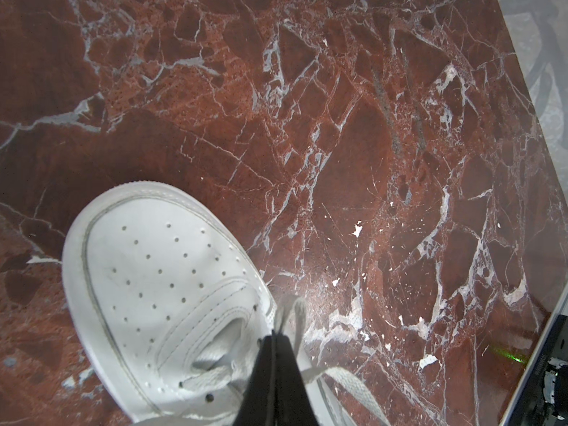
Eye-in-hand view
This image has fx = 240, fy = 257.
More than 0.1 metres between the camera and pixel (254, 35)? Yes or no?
Yes.
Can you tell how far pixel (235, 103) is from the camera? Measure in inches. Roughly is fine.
The depth is 7 inches.
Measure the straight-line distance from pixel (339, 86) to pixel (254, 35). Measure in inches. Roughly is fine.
Somewhere around 3 inches.
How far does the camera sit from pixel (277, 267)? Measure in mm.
Estimated at 195 millimetres.
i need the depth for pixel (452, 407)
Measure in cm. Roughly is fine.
Around 28 centimetres.
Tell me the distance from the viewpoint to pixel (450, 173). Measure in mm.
Its depth is about 297 millimetres.
